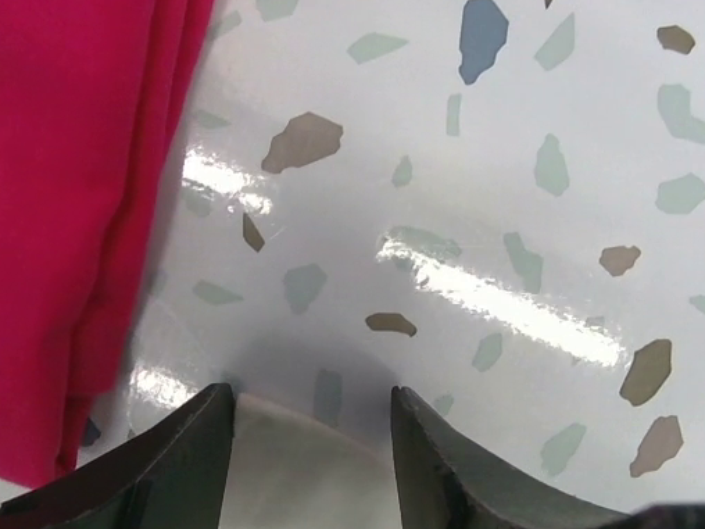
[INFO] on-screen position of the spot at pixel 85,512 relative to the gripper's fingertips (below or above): Below.
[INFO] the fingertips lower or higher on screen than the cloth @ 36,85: Lower.
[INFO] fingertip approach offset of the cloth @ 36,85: 3.8 cm.
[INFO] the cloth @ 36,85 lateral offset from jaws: Left: 6.0 cm.
